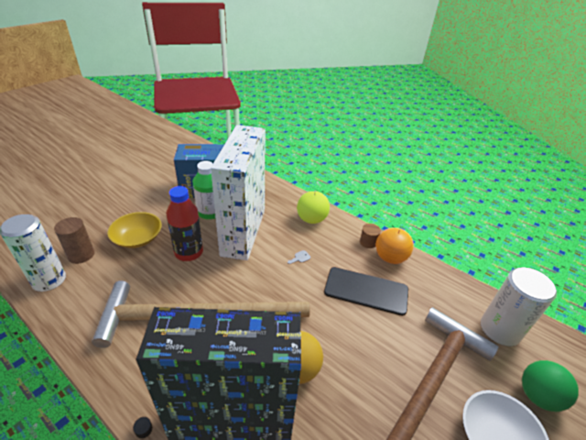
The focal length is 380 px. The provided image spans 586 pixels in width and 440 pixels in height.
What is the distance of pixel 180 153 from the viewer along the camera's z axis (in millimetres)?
819

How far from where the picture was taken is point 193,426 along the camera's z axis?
17.07 inches

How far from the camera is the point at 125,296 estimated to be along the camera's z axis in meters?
0.629

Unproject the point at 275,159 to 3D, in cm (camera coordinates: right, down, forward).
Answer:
(-11.6, -38.9, 243.7)

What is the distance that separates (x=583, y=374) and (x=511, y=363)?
10.9cm

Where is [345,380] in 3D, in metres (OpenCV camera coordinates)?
(0.078, 0.237, 0.554)

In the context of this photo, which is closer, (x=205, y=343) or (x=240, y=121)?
(x=205, y=343)

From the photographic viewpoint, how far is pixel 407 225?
2006mm

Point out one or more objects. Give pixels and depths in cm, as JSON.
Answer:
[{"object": "box", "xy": [239, 191], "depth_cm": 62.3}, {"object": "hammer", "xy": [144, 312], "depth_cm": 59.8}]

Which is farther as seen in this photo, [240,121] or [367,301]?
[240,121]

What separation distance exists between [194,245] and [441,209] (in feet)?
5.779

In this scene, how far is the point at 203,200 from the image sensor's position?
0.780 m

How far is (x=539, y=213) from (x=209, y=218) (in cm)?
208.4

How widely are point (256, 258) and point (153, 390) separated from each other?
37.6cm

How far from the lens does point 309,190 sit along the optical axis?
7.219 ft

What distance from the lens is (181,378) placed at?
36.1 cm

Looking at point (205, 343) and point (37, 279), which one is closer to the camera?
point (205, 343)

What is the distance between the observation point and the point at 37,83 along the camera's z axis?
1317 millimetres
